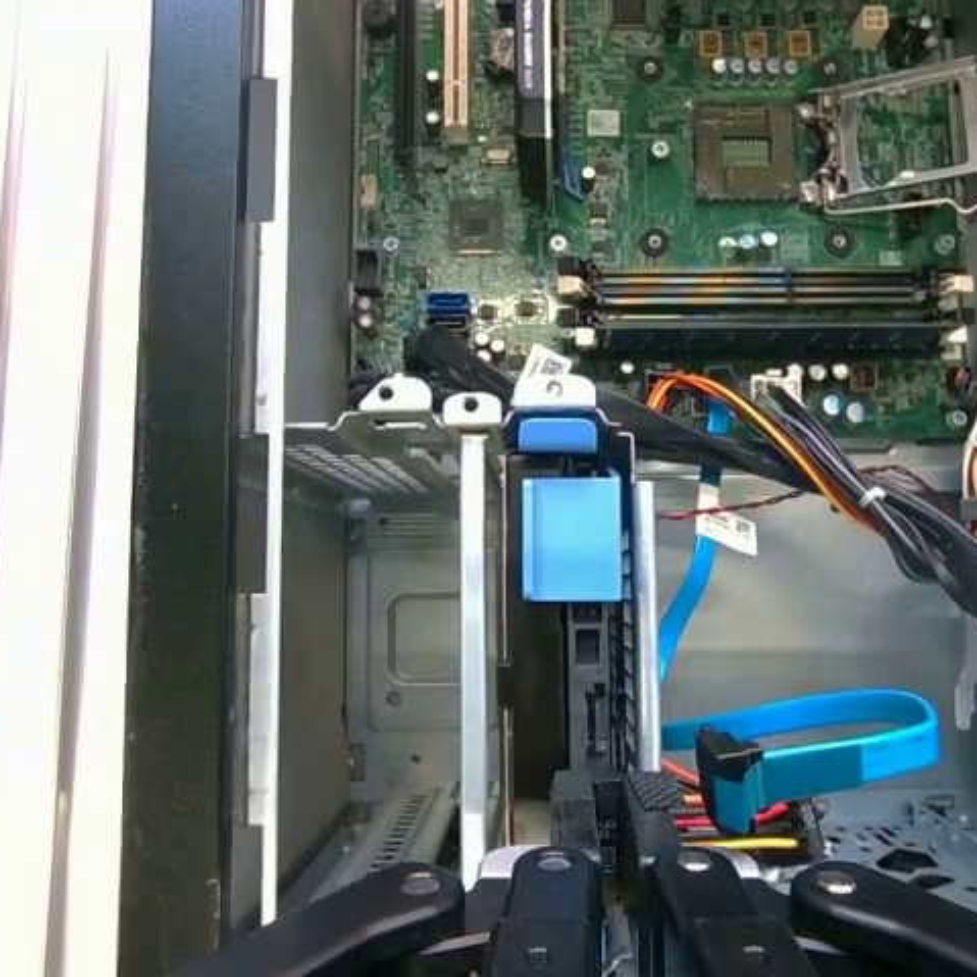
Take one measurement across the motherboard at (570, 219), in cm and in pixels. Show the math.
Real span ≈ 24.4 cm
Edge pixels: (357, 219), (957, 219)
Apparent span = 957 − 357 = 600 px
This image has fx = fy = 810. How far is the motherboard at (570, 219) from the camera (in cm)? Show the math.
Distance from the camera = focal length × real span / apparent span = 810 × 24.4 / 600 = 32.9 cm
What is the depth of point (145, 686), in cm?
15.1
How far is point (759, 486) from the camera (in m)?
0.277
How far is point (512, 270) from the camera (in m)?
0.325
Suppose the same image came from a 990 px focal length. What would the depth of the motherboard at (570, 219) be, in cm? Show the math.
Distance from the camera = focal length × real span / apparent span = 990 × 24.4 / 600 = 40.3 cm
